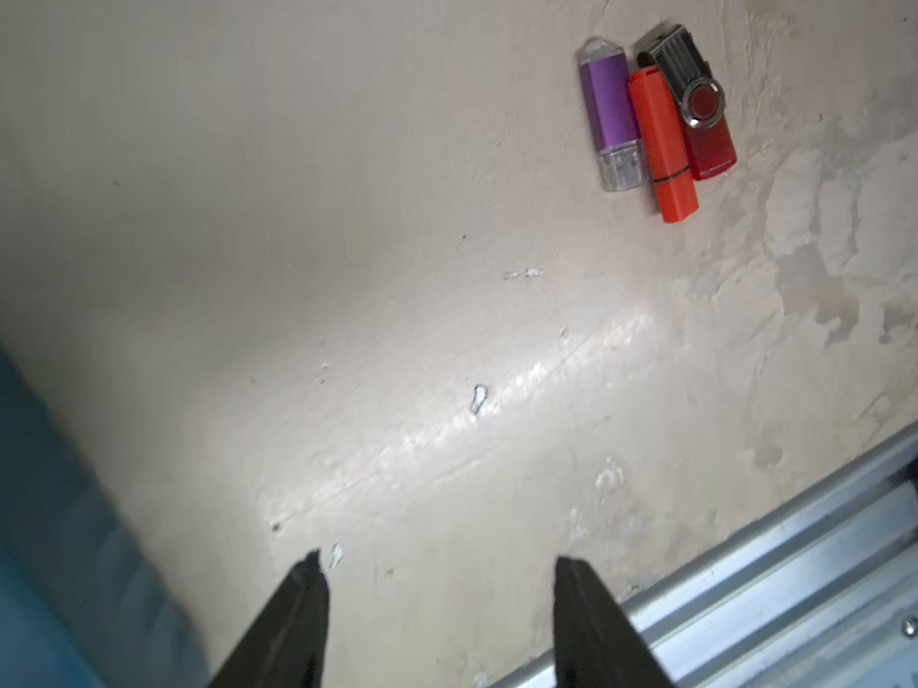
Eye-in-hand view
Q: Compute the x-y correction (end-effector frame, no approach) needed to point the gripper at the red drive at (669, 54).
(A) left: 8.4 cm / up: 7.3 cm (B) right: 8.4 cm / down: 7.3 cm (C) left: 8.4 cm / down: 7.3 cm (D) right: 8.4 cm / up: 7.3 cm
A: D
